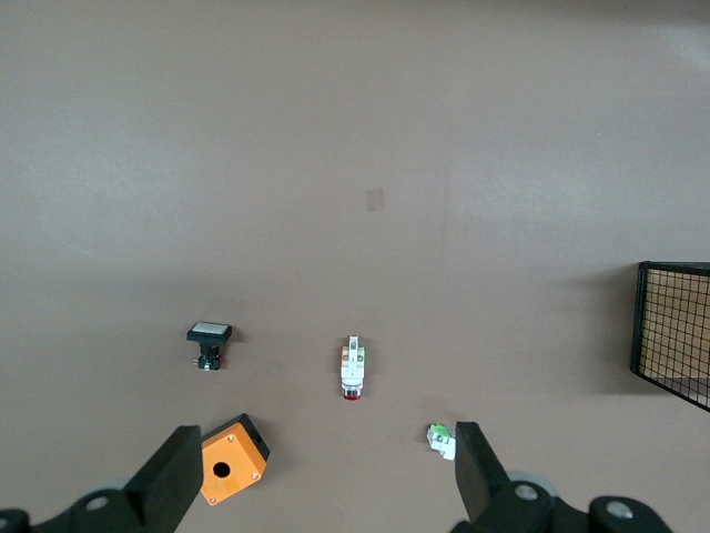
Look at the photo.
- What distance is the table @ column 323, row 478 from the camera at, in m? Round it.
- 0.61 meters
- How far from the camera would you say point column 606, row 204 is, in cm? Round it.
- 57 centimeters
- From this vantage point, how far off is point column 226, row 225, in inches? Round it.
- 23 inches
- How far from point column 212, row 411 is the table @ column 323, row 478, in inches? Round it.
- 7 inches
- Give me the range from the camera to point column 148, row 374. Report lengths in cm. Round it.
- 60 centimeters
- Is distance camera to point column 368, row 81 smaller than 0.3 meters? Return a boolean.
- False
